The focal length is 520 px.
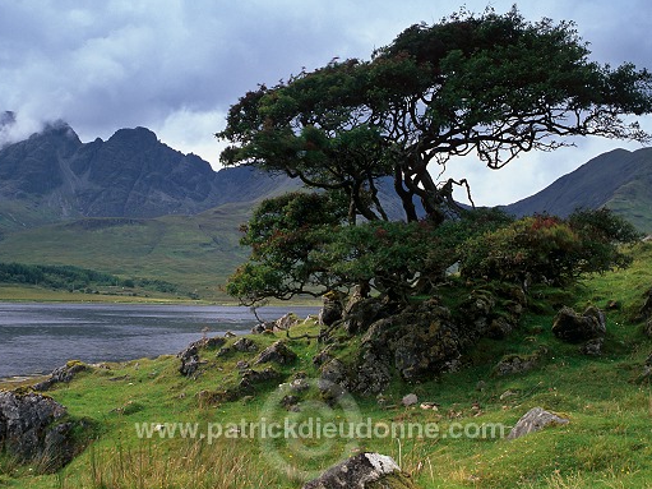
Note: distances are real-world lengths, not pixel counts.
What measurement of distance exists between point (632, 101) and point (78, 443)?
117 feet

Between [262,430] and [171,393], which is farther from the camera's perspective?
[171,393]

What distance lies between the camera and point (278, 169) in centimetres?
3358

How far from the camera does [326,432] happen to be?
80.3ft

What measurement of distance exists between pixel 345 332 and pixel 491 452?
61.7ft

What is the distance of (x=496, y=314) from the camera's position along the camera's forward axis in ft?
103

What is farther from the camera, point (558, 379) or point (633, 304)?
point (633, 304)

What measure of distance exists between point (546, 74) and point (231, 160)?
20.0 meters

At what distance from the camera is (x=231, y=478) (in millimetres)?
12201

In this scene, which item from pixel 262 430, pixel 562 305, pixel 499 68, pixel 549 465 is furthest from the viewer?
pixel 562 305

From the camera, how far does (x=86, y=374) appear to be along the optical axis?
140 feet

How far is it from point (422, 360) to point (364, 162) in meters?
13.0

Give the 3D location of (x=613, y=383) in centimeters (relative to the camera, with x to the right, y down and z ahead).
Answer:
(1288, 624, 2349)

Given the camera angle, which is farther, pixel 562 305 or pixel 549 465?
pixel 562 305

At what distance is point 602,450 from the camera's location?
1378 cm

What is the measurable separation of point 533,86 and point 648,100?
778 cm

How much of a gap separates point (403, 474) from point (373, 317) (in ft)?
79.9

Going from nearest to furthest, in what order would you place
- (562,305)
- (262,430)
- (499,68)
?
(262,430) < (499,68) < (562,305)

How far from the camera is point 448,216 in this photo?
33573 mm

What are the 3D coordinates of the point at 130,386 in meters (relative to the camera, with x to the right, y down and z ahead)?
(-14.25, 10.33, 37.96)

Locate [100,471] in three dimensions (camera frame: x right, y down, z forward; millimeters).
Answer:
(-5704, 5733, 13142)

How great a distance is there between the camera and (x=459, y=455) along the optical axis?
59.3 feet

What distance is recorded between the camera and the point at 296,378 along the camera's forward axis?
30.4 meters
